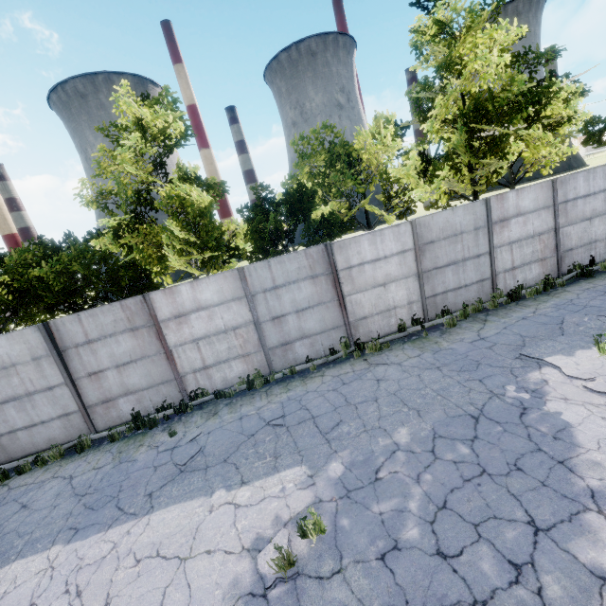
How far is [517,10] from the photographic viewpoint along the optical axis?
250 feet

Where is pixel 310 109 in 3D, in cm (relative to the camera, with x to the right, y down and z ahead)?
(171, -4669, 7306)

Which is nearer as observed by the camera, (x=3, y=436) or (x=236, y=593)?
(x=236, y=593)

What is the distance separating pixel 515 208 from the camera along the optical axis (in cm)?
1086

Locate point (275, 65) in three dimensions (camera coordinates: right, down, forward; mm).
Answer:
(-6741, -57243, 73125)

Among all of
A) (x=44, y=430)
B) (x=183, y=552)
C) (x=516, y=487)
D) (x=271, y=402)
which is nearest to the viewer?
(x=516, y=487)

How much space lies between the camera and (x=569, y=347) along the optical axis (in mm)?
7348

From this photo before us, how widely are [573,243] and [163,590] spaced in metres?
15.8

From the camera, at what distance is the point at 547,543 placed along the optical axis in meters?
3.73

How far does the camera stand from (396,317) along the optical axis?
1072cm

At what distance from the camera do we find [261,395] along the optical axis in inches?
358

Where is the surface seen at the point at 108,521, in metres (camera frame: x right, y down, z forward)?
(-3.81, 4.27, 5.93)

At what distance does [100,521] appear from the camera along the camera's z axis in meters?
5.98

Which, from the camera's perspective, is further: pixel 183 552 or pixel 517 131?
pixel 517 131

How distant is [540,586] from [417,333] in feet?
24.3

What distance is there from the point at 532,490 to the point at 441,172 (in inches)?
487

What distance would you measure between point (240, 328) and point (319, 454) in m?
4.89

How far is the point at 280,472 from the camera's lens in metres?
5.98

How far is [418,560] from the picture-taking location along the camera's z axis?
3924 millimetres

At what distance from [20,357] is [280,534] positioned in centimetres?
894

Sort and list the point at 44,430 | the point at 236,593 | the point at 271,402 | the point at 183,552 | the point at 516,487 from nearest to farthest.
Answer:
the point at 236,593 → the point at 516,487 → the point at 183,552 → the point at 271,402 → the point at 44,430

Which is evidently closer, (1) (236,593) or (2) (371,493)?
(1) (236,593)

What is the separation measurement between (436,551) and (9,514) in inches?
356
